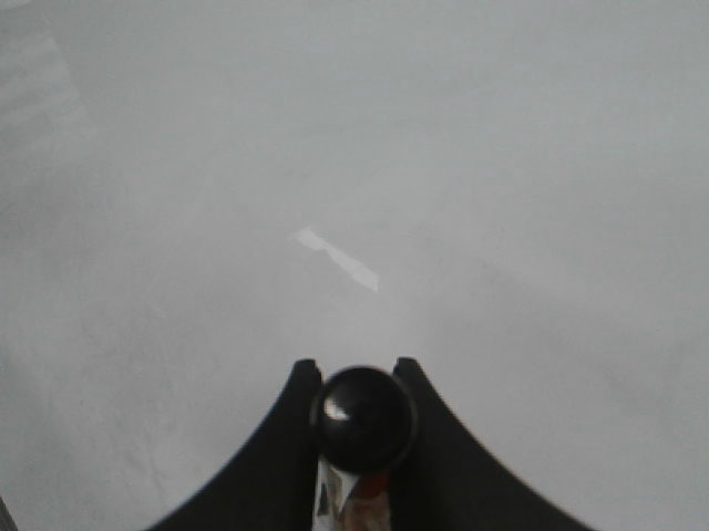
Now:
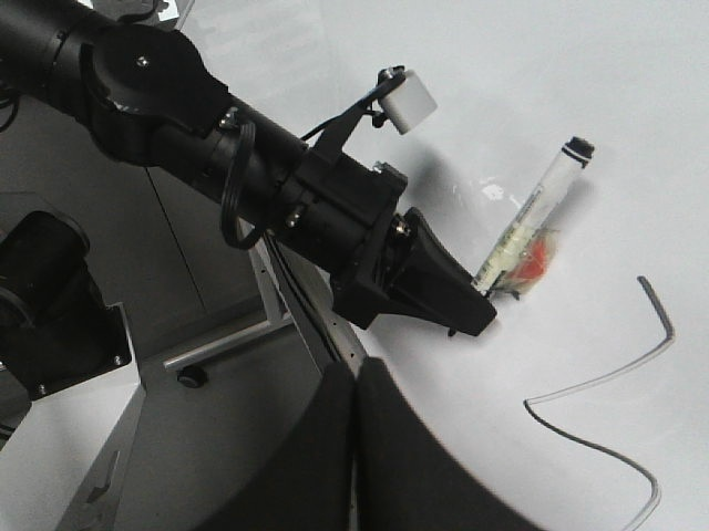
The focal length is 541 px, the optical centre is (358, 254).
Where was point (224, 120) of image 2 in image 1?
moved
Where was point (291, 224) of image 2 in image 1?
moved
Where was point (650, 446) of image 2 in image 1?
out of view
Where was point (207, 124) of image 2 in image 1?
moved
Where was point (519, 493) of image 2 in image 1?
out of view
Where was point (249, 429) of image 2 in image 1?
out of view
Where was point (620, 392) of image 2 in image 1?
out of view
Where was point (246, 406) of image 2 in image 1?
out of view
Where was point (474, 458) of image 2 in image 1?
out of view
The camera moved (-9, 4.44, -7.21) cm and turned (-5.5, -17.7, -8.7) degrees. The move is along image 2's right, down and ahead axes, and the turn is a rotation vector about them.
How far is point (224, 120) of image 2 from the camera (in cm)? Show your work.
In image 1: it moved, so can't triangulate
Estimated depth ≈ 27.1 cm
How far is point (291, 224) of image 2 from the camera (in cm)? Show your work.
In image 1: it moved, so can't triangulate
Estimated depth ≈ 28.5 cm
